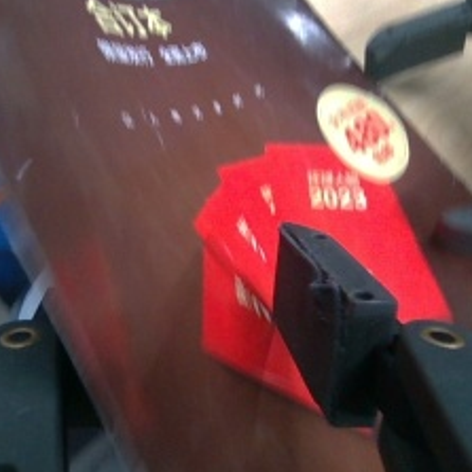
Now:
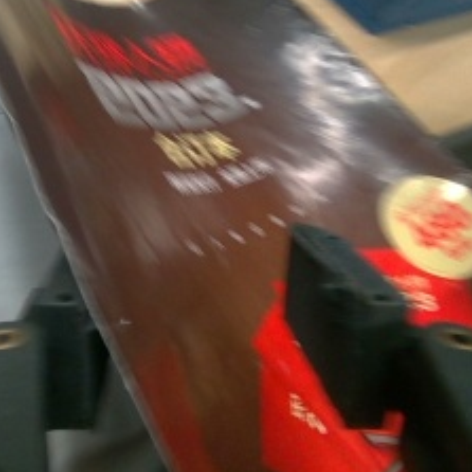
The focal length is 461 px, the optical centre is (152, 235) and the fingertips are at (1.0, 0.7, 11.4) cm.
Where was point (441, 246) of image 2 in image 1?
[366, 150]
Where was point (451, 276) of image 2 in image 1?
[376, 179]
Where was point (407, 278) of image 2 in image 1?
[341, 177]
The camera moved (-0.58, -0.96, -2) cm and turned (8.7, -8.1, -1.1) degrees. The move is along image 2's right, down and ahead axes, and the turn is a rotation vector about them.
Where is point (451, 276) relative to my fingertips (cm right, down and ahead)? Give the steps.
Same point in image 1: (376, 179)
Lens distortion: small
Without the rotation = (376, 179) rotated by (-8.7, 8.1, 1.1) degrees = (462, 253)
Parallax in y = 253 - 276 = -23 px
Pixels from centre = 253 - 235 = 18 px
Depth = (focal length · move down - pixels from centre · move ahead) / parallax = (461 · (-0.96) - 18 · (-2)) / (-23) = (-442.56 - (-36)) / (-23) = -406.56 / (-23) = 17.7 cm
Right of the camera = (x - centre x) · depth / focal length = (451 - 152) · 17.7 / 461 = 11.5 cm
Down from the camera = (y - centre y) · depth / focal length = (276 - 235) · 17.7 / 461 = 1.6 cm
Offset = (right, down, depth) - fingertips = (11.5, 1.6, 17.7) - (1.0, 0.7, 11.4) = (10.5, 0.9, 6.3) cm
If I closed now, would that point be between the fingertips? no
